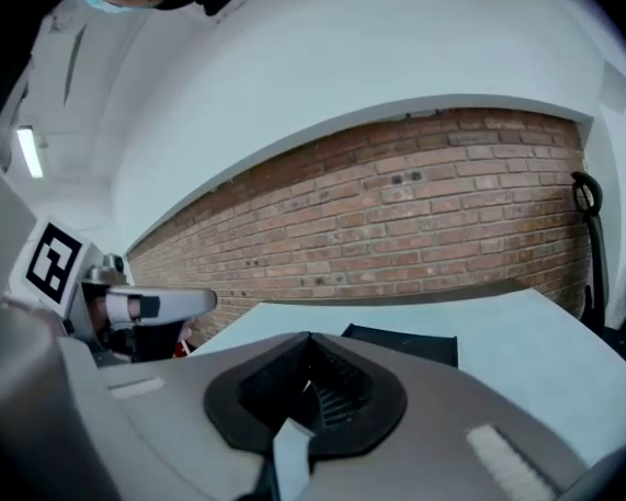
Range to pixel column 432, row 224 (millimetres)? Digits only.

518

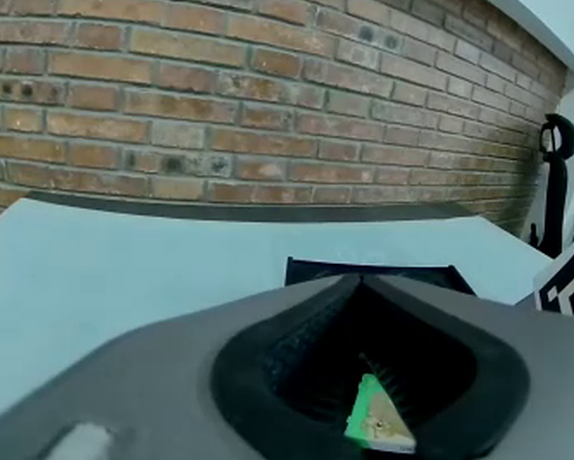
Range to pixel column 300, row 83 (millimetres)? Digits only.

490

